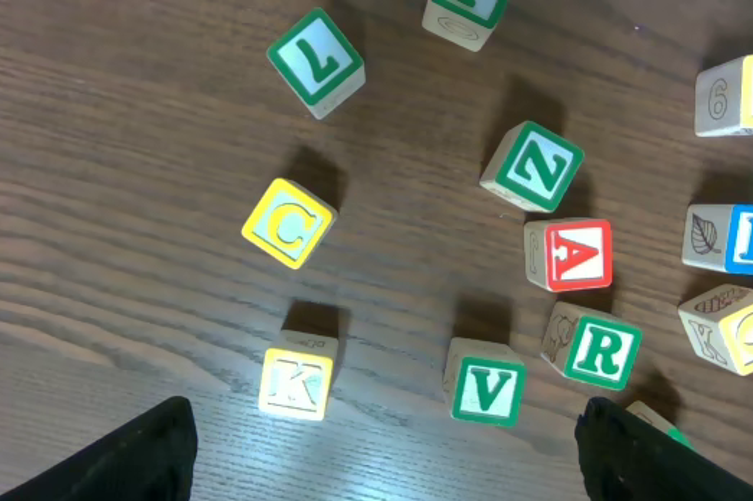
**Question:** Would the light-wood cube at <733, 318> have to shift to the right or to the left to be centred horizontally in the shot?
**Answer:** left

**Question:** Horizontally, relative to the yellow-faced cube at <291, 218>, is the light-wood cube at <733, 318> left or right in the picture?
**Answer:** right

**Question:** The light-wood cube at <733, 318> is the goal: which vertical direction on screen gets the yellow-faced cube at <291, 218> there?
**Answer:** down

